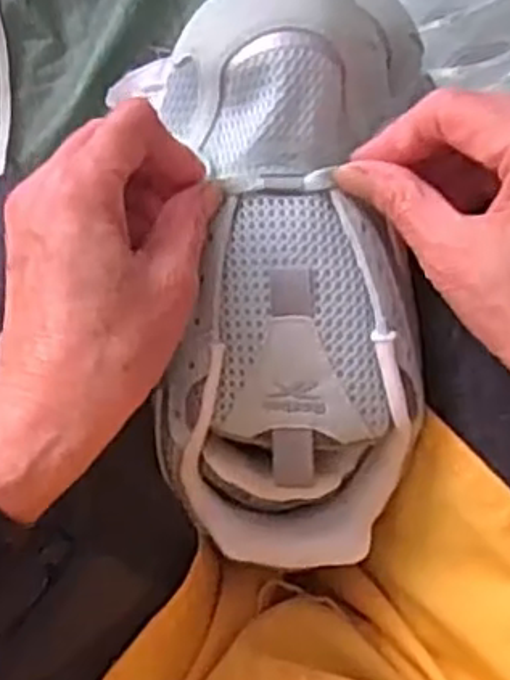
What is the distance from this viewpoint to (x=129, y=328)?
0.31 meters

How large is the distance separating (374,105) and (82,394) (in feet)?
0.64

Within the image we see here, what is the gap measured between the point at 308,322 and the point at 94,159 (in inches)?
4.26

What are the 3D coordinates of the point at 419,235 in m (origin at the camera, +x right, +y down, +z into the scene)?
(0.061, -0.040, 0.357)

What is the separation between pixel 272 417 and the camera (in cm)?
37.2

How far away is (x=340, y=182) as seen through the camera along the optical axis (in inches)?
14.86

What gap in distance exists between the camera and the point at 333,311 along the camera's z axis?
0.37 metres

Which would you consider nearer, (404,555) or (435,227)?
(435,227)

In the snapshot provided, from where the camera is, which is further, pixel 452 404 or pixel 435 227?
pixel 452 404

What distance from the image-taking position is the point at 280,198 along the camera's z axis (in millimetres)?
376

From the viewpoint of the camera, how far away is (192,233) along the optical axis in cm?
34.9

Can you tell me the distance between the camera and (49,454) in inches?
11.62

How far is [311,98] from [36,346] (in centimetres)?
15.6

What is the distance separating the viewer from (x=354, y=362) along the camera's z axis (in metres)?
0.37

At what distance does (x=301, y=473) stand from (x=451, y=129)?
0.14 metres

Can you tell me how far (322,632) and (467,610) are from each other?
0.06m

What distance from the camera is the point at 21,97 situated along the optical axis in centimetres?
82.4

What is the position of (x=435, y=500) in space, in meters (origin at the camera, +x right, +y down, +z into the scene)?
(0.072, 0.065, 0.398)

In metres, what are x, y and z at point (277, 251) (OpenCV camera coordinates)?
(0.008, -0.036, 0.370)

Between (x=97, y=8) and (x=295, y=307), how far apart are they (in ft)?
1.86
